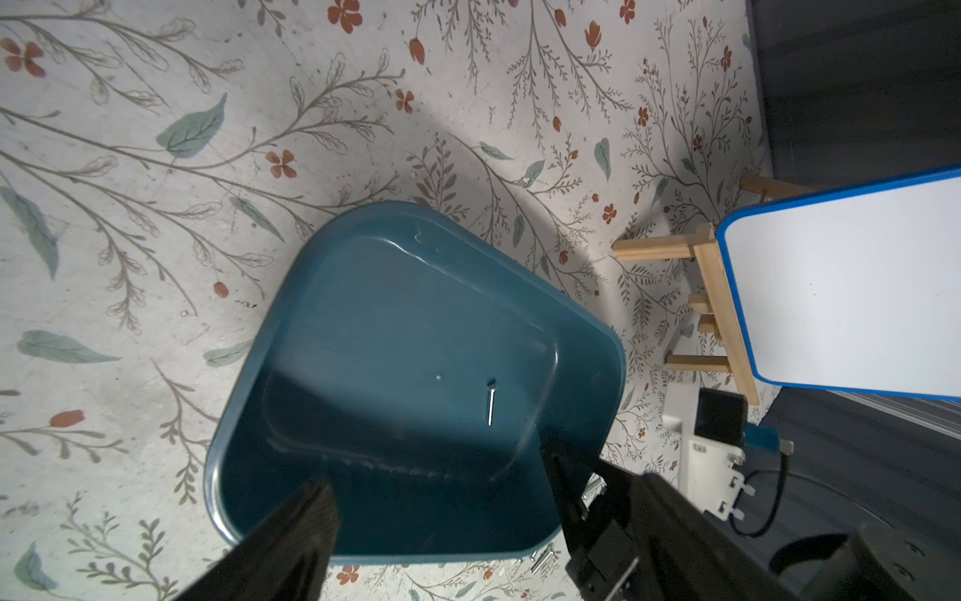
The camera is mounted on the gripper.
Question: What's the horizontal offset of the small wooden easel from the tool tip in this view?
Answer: 15.8 centimetres right

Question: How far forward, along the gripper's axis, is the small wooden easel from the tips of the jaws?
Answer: approximately 17.3 centimetres

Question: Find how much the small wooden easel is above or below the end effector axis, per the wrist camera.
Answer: 1.1 centimetres up

